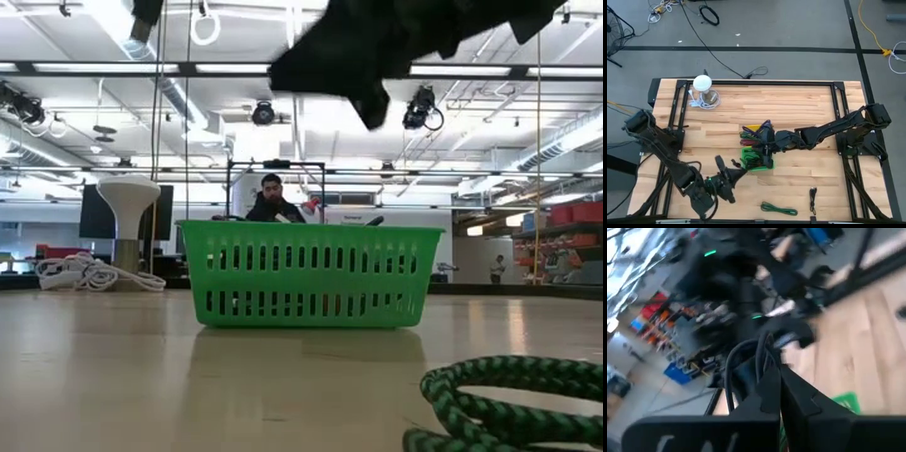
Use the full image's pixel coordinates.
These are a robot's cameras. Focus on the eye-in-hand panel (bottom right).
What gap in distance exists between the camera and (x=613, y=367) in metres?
4.921

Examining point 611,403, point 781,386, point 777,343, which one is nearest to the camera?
point 781,386

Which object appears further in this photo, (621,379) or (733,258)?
(621,379)

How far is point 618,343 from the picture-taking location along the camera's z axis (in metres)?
4.898

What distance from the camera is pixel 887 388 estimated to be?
0.318 metres

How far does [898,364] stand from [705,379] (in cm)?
334.0

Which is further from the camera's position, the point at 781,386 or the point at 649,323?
the point at 649,323

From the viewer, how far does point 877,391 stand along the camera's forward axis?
0.326 meters

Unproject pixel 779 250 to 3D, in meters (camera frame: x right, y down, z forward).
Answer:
(0.237, -0.911, 2.039)

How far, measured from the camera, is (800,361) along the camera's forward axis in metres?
0.524

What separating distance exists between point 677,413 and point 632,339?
2.621 metres

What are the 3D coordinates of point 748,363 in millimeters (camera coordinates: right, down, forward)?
(-8, 25, 207)

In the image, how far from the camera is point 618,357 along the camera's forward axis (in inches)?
195.23

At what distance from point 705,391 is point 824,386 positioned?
2.867m

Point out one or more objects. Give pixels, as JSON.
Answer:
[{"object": "black USB cable", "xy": [758, 356]}]

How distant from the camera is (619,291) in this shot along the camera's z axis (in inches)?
177.26

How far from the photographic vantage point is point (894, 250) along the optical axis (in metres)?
0.517

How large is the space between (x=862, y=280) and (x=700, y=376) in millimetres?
3469
